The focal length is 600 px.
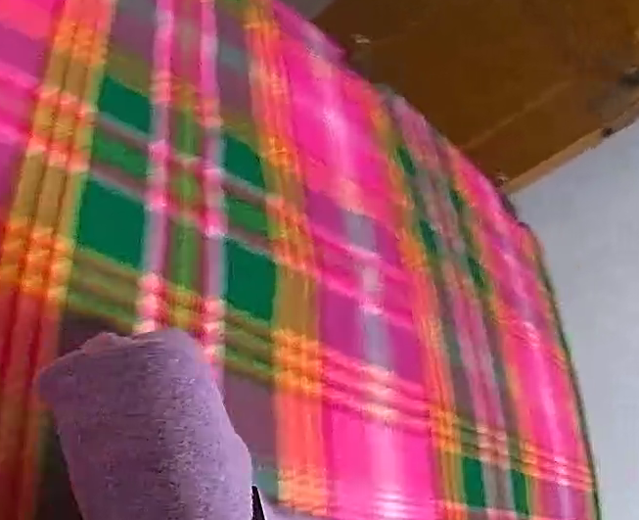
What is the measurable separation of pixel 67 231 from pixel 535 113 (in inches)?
44.92

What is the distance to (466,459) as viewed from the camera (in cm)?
37.7

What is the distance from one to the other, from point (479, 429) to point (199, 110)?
0.281m

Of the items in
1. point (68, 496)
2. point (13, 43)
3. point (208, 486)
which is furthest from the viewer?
point (13, 43)

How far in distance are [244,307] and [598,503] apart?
0.485 meters

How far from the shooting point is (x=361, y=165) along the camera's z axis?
45.2 cm

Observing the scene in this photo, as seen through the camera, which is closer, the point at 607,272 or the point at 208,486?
the point at 208,486

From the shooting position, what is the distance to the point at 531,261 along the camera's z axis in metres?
0.683

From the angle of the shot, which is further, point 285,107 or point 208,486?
point 285,107

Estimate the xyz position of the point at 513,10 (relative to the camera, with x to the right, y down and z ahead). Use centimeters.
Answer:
(48.3, -60.0, 132.0)

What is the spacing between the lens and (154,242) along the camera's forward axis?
0.260 metres

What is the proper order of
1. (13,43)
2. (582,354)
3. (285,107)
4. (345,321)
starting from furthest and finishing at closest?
(582,354) > (285,107) > (345,321) > (13,43)

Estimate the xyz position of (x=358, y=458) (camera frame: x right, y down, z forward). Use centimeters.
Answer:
(2.2, 9.9, 29.5)

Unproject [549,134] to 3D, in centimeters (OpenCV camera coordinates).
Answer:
(46.6, -25.7, 113.9)

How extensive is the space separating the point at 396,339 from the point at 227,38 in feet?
0.761

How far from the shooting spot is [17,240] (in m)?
0.209

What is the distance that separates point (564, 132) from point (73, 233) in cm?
109.0

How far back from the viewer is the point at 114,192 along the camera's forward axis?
25.8cm

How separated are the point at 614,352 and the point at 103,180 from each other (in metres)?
1.178

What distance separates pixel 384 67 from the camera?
1.614 meters

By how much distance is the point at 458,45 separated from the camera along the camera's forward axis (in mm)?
1423

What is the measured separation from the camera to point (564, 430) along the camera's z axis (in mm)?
547
